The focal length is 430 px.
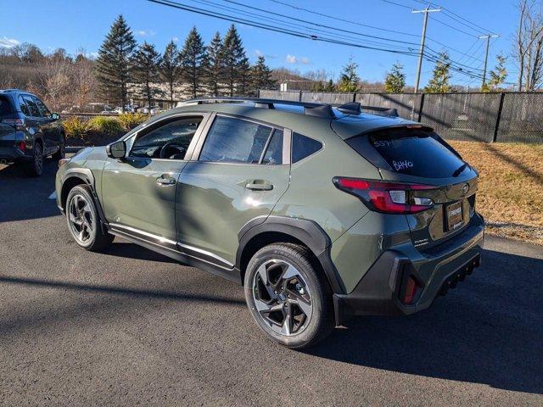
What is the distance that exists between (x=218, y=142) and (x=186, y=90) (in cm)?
7655

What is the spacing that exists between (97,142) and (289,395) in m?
14.7

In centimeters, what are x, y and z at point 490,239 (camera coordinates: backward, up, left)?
(-574, -49, -296)

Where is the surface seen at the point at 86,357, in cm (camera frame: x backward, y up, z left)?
(-287, -104, 124)

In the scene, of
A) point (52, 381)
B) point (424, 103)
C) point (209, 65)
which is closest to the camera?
point (52, 381)

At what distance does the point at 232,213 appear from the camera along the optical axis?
3285 millimetres

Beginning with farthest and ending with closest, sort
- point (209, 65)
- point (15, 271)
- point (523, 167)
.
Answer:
1. point (209, 65)
2. point (523, 167)
3. point (15, 271)

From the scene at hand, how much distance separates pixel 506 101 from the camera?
1375cm

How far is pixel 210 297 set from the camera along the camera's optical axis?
3852 mm

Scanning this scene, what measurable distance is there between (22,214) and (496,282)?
6.34m

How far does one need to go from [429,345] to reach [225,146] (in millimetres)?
2218

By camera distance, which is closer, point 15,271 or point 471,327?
point 471,327

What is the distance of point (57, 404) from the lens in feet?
7.92

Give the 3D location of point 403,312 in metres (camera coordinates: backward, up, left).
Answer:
(-2.68, -0.69, -0.83)

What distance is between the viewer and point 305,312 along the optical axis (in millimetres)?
2963

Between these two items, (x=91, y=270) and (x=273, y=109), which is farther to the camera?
(x=91, y=270)

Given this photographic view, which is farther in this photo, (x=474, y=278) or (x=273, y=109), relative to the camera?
(x=474, y=278)

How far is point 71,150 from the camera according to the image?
44.6 feet

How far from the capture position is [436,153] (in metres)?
3.29

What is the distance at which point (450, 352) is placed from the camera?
310 cm

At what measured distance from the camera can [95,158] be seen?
4.61 meters

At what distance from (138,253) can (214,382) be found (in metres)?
2.54

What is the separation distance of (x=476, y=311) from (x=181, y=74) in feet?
251
